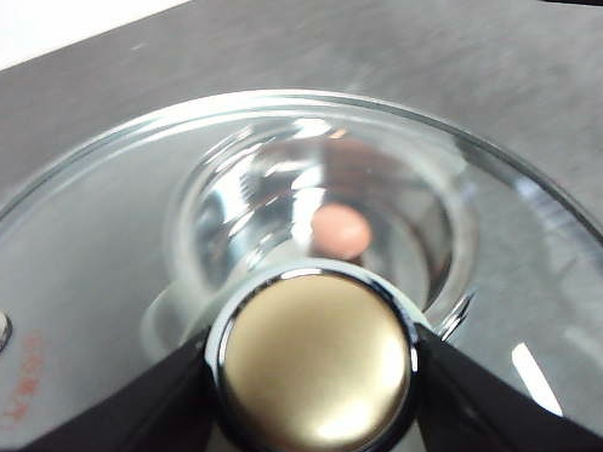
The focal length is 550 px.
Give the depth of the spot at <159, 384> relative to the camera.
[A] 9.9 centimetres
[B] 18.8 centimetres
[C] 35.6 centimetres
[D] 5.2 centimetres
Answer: [A] 9.9 centimetres
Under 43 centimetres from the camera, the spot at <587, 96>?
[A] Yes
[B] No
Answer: [B] No
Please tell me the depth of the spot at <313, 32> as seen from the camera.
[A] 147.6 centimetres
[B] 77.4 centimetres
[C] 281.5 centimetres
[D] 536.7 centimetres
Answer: [B] 77.4 centimetres
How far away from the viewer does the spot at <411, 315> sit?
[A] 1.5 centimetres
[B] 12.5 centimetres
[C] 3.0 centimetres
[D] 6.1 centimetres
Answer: [B] 12.5 centimetres
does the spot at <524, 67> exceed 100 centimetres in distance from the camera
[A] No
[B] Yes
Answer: [A] No
